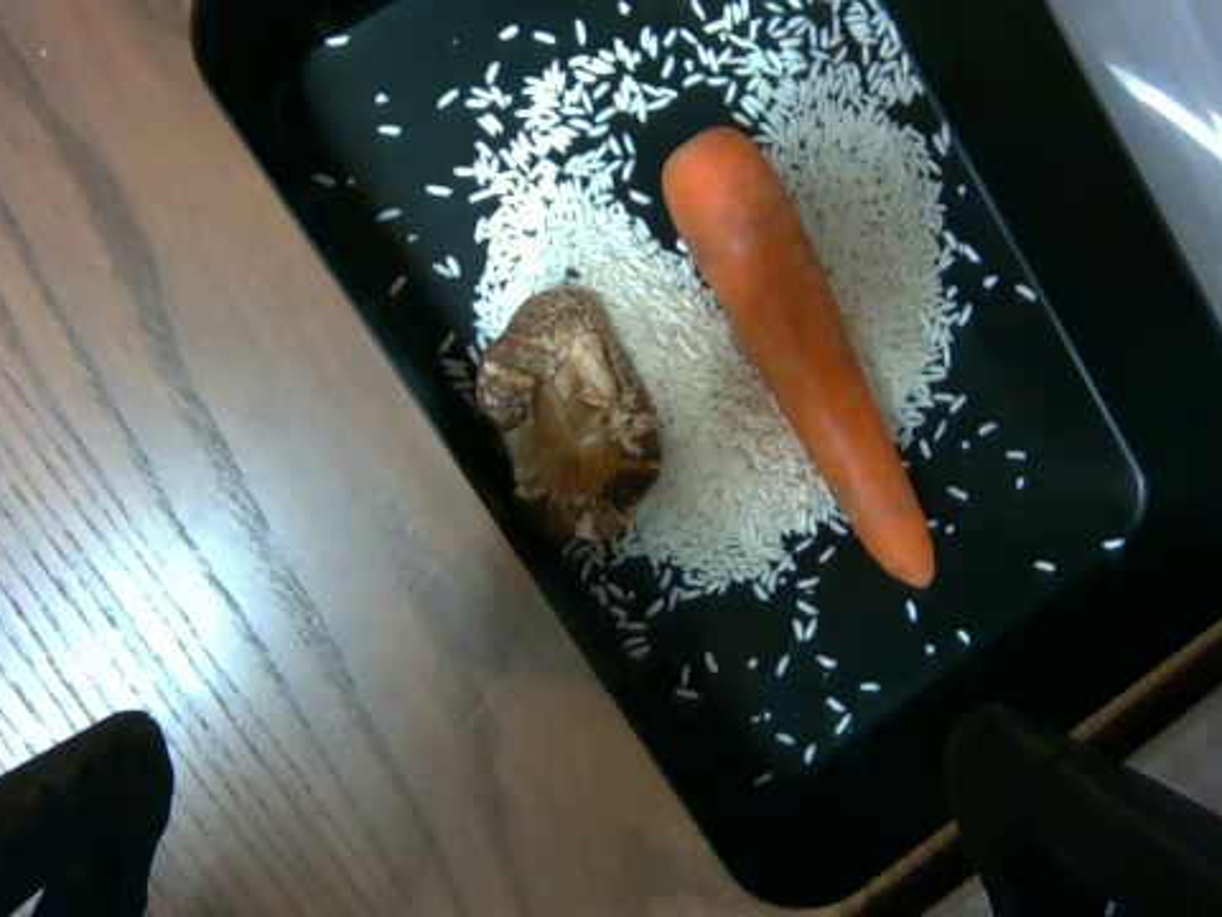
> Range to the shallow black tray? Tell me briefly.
Somewhere near 25.1 centimetres.
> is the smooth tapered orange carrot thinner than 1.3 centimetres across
No
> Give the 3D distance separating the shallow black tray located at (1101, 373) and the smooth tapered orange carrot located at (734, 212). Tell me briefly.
Approximately 13.3 centimetres.
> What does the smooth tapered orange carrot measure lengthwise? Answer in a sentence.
I'd guess 13.4 centimetres.
